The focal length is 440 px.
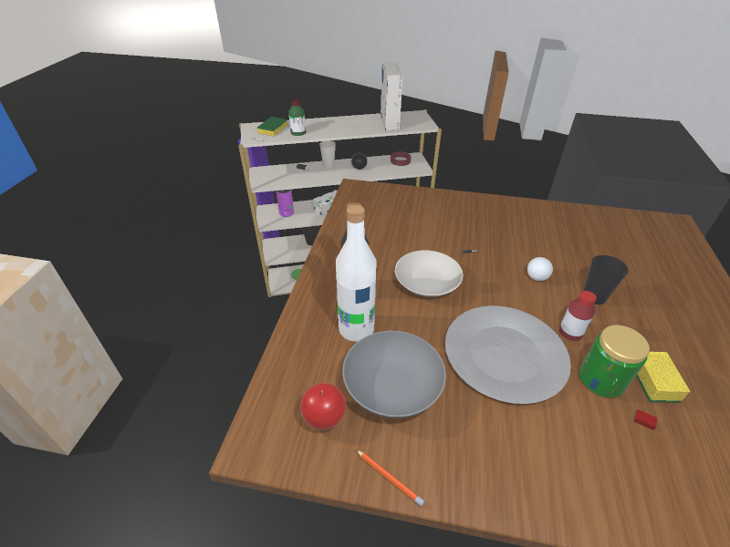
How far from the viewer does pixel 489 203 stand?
1311 millimetres

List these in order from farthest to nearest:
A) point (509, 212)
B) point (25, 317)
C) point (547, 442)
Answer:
point (25, 317), point (509, 212), point (547, 442)

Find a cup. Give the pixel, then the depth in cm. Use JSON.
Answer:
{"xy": [602, 281], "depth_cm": 95.2}

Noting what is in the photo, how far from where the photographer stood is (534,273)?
103.4 centimetres

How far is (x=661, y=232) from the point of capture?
1213mm

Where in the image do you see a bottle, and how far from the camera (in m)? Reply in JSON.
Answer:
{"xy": [578, 316], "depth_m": 0.882}

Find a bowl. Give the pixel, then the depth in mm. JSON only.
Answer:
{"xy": [394, 374], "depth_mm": 855}

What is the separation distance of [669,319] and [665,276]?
154mm

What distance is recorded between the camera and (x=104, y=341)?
2026mm

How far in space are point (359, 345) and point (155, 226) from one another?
226.7 centimetres

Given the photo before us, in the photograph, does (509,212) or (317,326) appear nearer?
(317,326)

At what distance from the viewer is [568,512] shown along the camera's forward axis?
67.4 centimetres

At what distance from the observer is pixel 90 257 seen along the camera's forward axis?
8.097 ft

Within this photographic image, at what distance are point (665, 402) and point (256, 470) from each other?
2.436 ft

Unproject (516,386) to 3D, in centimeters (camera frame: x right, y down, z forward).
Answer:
(28.7, 21.3, 83.3)

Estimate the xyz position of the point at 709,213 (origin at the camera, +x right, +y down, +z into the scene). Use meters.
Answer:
(1.450, -0.252, 1.859)

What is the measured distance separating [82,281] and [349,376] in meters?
2.099

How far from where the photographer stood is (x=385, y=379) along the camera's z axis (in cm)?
84.5

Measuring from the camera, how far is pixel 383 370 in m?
0.861

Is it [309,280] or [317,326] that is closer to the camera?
[317,326]
